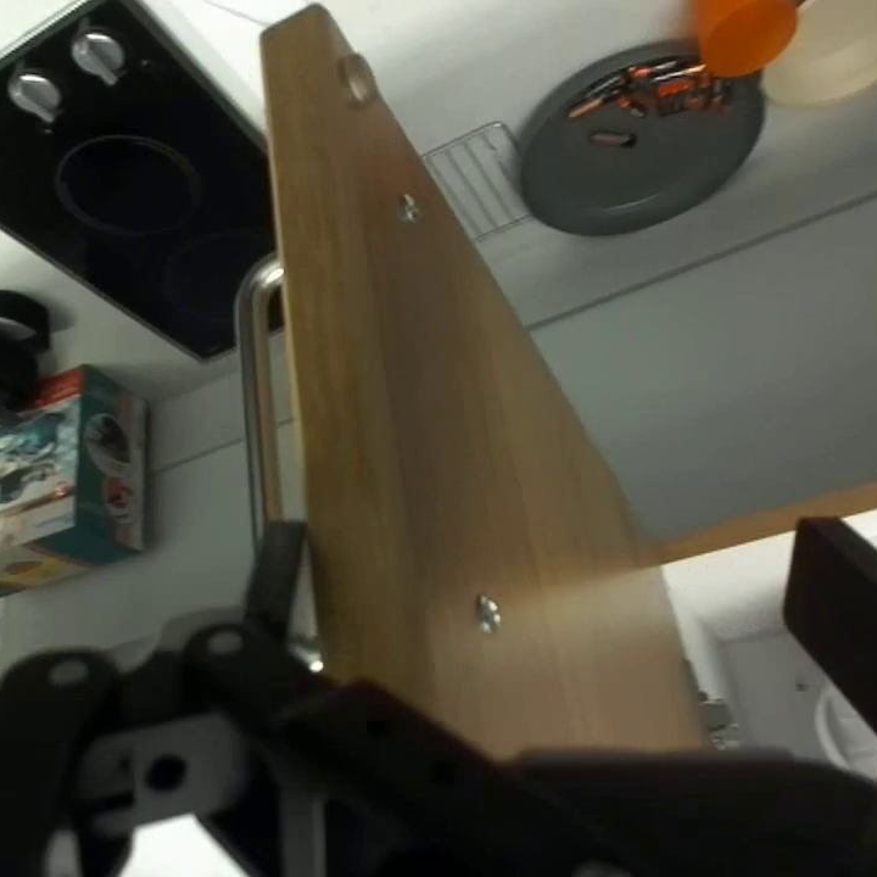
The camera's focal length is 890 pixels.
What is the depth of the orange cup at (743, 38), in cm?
72.7
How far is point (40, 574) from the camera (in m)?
1.166
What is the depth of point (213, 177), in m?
0.882
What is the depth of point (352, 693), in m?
0.098
